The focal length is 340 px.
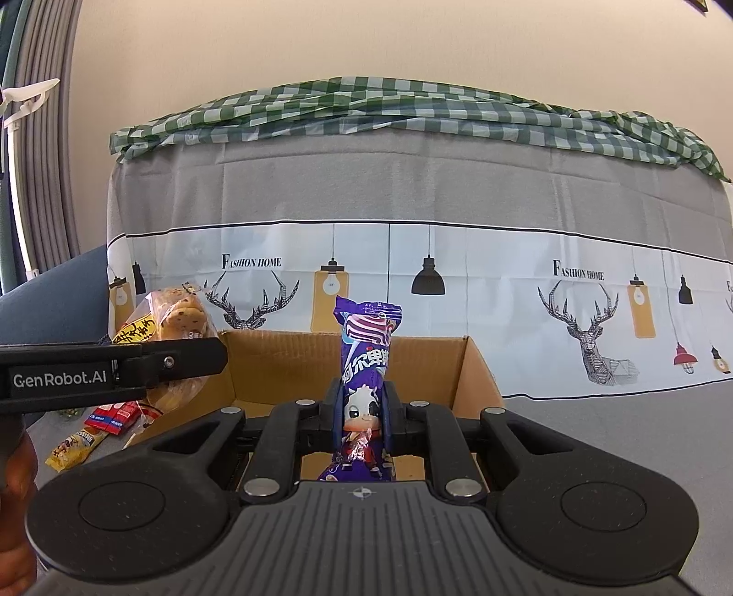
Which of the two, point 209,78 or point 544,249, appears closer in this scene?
point 544,249

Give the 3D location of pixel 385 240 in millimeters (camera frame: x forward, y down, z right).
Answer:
(596, -116, 41)

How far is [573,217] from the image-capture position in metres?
0.564

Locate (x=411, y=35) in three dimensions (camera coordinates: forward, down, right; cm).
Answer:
(62.4, -64.3, 11.6)

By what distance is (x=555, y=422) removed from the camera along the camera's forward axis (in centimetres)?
39.4

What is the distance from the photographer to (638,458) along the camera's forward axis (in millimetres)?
302

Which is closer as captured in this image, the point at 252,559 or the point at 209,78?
the point at 252,559

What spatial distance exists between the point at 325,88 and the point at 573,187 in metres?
0.578

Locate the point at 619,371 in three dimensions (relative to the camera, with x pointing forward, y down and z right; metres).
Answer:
(0.473, 0.114, 0.453)

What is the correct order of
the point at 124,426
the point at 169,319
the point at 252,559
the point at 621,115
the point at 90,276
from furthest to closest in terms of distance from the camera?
1. the point at 621,115
2. the point at 90,276
3. the point at 124,426
4. the point at 169,319
5. the point at 252,559

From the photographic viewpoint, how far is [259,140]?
0.582m

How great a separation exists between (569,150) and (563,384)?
1.530 feet

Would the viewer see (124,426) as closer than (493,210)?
Yes

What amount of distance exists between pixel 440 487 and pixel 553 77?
95.2 centimetres

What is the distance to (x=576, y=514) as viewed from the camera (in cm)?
4.3

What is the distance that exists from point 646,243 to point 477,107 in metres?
0.464

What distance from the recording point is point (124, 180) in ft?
1.865

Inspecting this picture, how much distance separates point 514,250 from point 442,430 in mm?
567

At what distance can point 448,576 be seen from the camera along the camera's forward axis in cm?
3.5

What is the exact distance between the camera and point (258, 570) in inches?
1.41

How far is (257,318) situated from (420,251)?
31.5 cm

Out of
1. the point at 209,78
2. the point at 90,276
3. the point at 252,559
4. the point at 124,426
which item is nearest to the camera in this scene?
the point at 252,559

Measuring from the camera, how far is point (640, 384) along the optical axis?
44.3cm
